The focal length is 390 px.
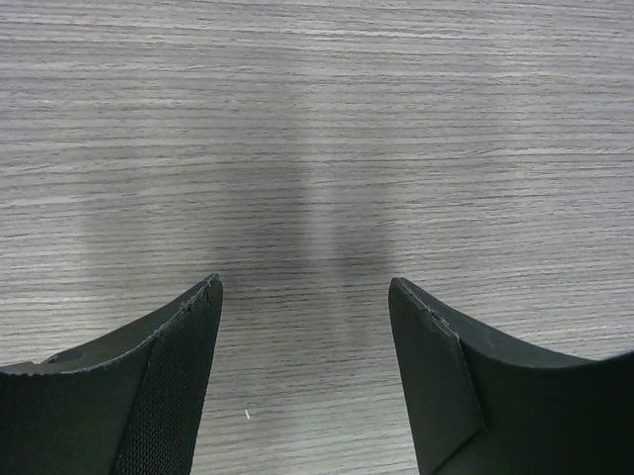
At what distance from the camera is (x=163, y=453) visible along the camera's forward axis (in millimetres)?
90

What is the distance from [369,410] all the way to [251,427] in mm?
49

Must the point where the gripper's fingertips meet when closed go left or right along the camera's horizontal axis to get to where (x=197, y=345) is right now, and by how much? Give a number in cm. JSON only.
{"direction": "left", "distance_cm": 3.3}

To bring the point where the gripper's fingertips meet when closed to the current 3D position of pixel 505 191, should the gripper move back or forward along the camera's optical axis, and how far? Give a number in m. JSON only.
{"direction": "forward", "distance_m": 0.024}

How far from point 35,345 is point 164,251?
5.8cm

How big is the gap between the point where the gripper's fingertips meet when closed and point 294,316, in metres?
0.016

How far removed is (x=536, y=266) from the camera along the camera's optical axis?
175 mm

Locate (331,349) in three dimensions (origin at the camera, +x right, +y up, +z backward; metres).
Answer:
(0.005, -0.045, -0.160)

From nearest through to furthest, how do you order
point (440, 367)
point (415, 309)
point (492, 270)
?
point (440, 367)
point (415, 309)
point (492, 270)

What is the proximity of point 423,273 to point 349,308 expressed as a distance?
0.035 metres

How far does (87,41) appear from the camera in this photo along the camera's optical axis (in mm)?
146

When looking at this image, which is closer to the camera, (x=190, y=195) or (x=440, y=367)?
(x=440, y=367)

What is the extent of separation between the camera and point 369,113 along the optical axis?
0.164 meters

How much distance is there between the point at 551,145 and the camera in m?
0.177

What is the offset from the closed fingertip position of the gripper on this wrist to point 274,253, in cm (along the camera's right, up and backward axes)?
(-1.4, 1.3, -0.7)

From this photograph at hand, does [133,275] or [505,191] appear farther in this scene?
[505,191]

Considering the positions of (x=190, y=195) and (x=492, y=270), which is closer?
(x=190, y=195)

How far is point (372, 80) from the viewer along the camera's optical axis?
0.539 ft

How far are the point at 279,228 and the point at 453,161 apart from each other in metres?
0.081

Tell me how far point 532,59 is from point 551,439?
0.176 m

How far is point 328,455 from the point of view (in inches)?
6.25

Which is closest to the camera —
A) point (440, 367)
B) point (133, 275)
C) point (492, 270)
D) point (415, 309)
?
point (440, 367)

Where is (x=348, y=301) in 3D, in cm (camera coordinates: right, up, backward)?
(1.2, -2.6, -16.1)

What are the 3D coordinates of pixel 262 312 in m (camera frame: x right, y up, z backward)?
(-0.022, -0.029, -0.155)

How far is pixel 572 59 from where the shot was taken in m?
0.180

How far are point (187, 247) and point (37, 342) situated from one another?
64mm

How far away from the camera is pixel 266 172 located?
0.157 metres
